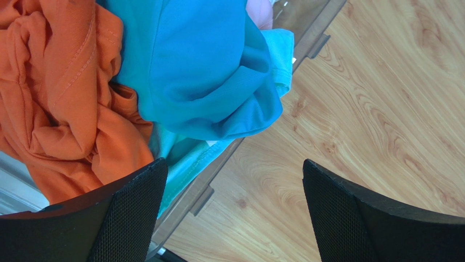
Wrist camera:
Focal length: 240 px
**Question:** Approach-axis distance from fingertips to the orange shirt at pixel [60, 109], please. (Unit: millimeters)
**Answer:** Approx. 44 mm.

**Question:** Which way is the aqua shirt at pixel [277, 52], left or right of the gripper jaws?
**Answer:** Right.

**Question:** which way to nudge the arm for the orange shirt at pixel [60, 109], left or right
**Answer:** Left.

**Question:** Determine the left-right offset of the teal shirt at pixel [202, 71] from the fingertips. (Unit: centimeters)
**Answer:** Left 2.7 cm.

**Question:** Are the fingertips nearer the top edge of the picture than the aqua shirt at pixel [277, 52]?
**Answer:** No.

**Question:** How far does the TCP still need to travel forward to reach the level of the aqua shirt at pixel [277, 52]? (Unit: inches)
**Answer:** Approx. 5.5 in.

